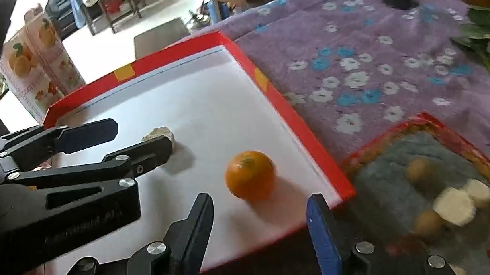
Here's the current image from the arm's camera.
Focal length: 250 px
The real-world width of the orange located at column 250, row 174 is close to 3 centimetres.
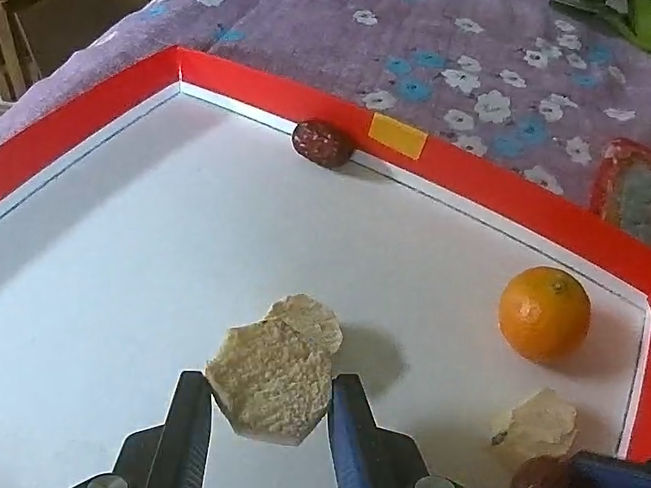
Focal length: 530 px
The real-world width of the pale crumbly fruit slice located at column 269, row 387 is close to 3 centimetres.
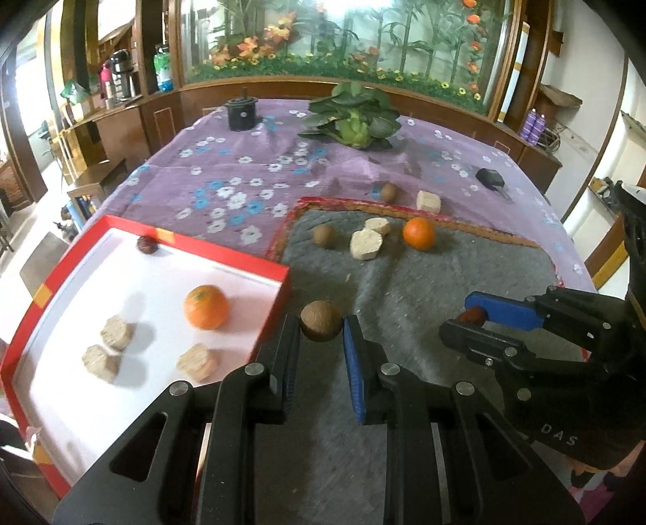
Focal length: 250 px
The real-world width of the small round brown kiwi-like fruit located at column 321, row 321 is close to 2 centimetres.
